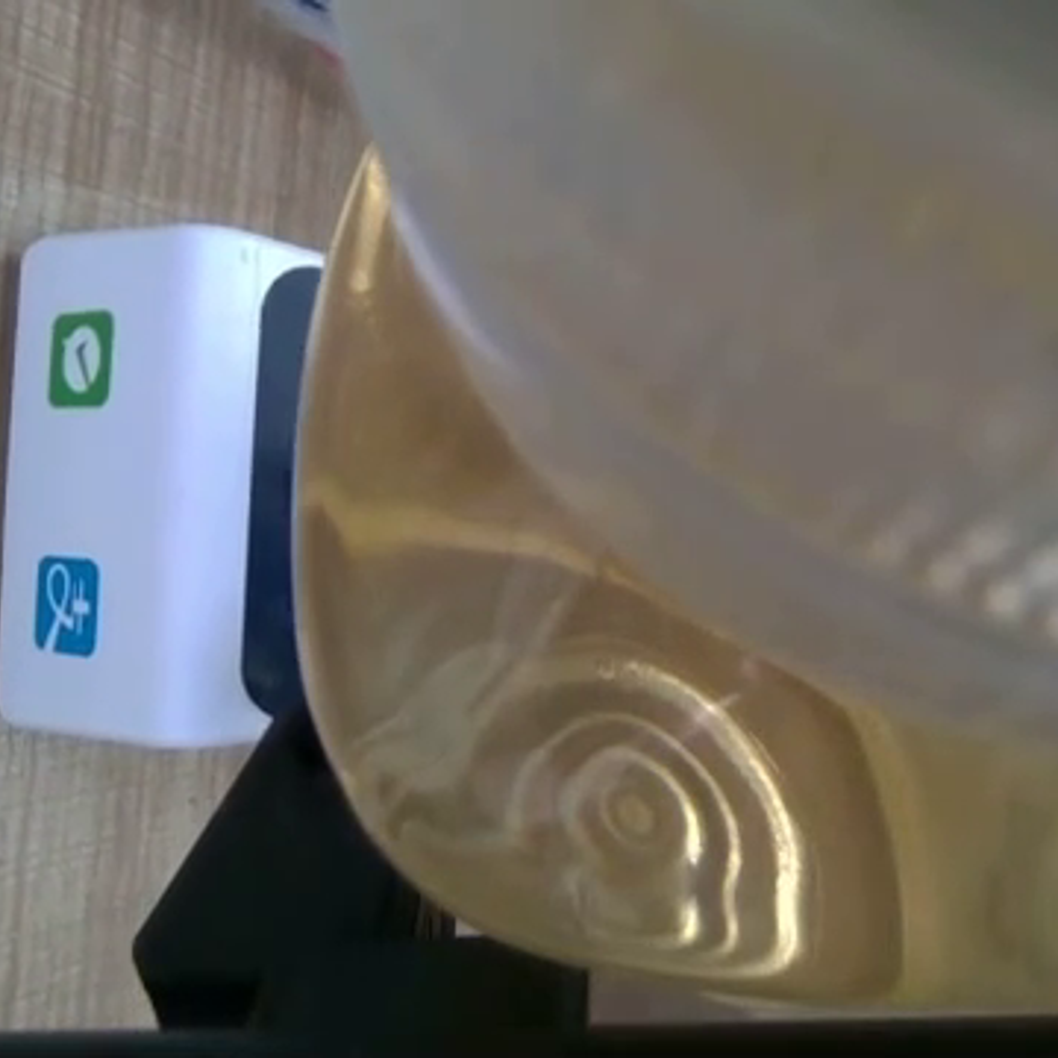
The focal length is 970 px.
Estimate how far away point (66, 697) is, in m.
0.172
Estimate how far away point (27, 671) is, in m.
0.176
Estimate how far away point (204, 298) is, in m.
0.167
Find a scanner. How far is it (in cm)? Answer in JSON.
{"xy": [119, 501], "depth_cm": 16.9}
